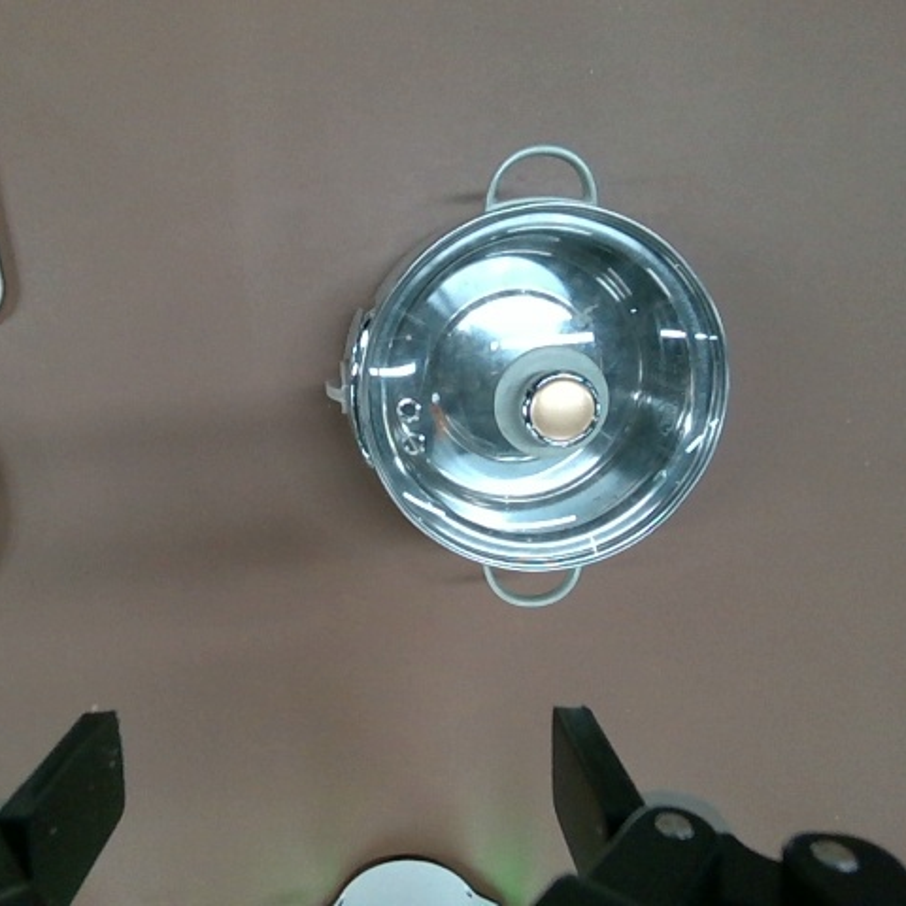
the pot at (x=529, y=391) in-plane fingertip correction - Right 9.8 centimeters, then up 6.6 centimeters
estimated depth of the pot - 43.2 centimeters
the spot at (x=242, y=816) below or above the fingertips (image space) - Below
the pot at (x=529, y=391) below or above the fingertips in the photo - Above
